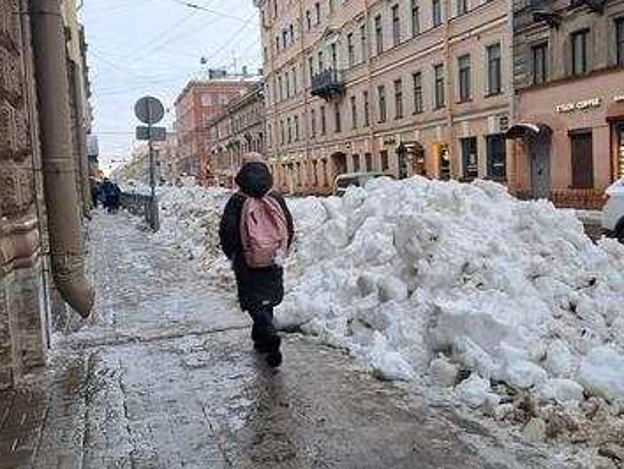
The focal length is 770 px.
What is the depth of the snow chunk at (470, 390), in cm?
489.1
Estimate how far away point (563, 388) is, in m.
4.732
